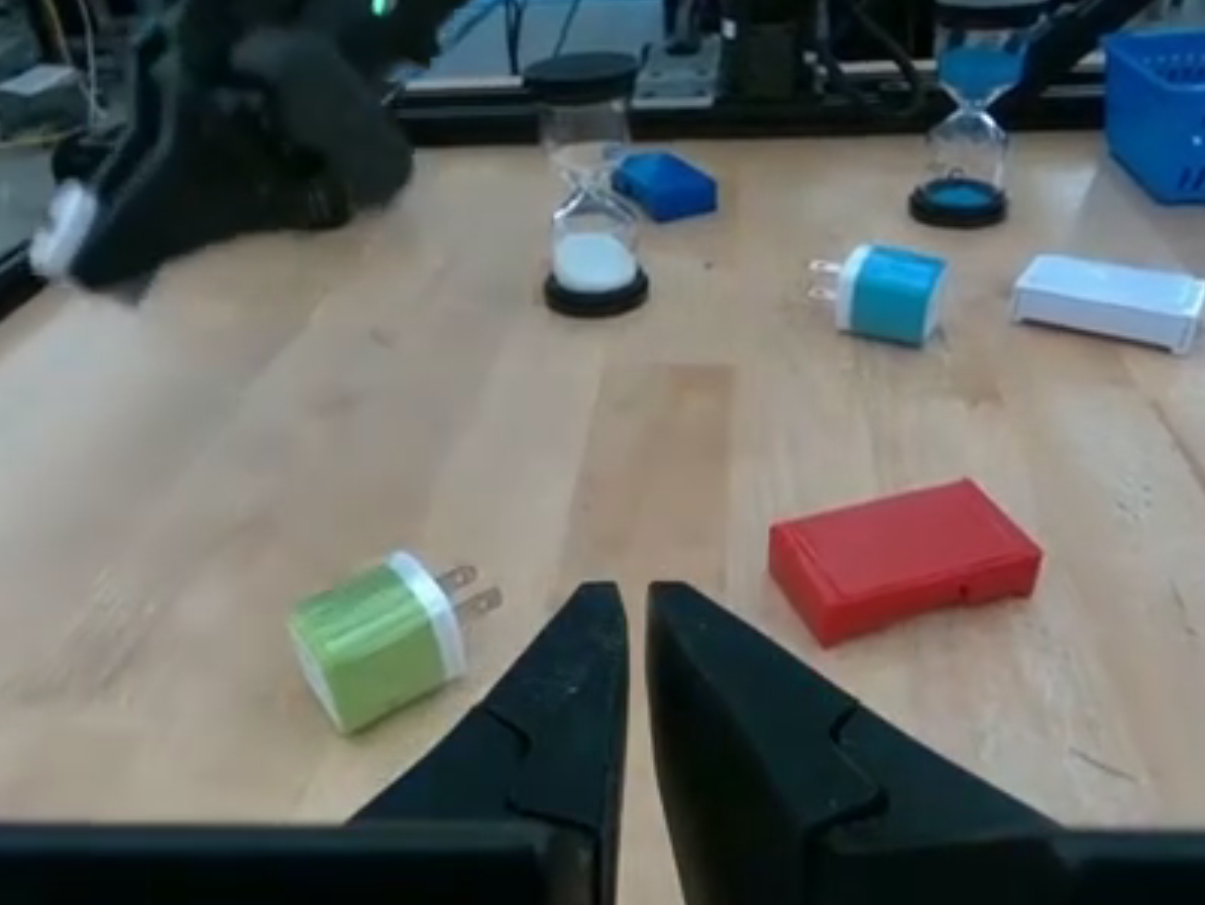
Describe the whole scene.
A black two-fingered gripper points out over a light table holding green and blue plug adapters, small red, white and blue boxes, and sand timers. A blue basket sits at the far right. Another dark robot arm is at the upper left, with equipment and cables behind the table.
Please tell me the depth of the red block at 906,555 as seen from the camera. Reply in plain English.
Roughly 25.4 centimeters.
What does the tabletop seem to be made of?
Light-coloured wood
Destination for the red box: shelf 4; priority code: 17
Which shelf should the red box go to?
Shelf 4
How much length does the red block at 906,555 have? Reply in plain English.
6.5 centimeters, roughly.
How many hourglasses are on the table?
Two
